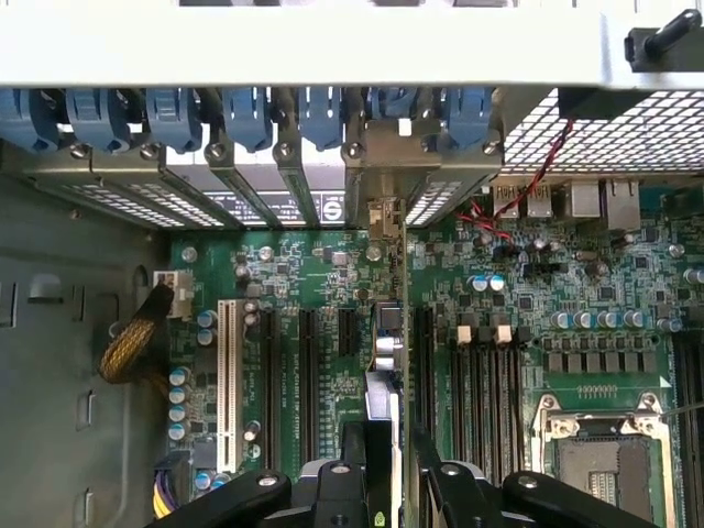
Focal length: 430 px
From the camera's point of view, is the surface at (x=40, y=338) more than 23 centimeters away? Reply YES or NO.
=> NO
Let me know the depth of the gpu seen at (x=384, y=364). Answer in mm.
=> Its depth is about 143 millimeters.
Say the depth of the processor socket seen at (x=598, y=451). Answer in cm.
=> Maybe 22.9 centimeters.
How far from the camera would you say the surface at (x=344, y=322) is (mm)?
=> Its depth is about 233 millimeters.
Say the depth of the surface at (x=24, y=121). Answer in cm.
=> 11.4 centimeters, roughly.
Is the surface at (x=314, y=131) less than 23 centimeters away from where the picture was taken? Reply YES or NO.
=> YES
